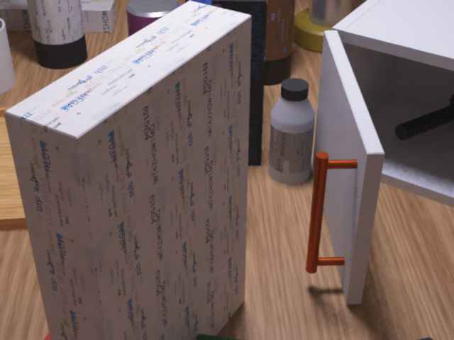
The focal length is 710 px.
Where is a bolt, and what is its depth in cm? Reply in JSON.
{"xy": [425, 122], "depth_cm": 85.3}
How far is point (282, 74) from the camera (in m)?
1.01
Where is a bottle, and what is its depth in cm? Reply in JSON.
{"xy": [291, 134], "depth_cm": 78.3}
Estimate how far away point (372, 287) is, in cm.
68.6
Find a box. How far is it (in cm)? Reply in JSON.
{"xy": [142, 181], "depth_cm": 44.6}
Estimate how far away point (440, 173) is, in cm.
82.0
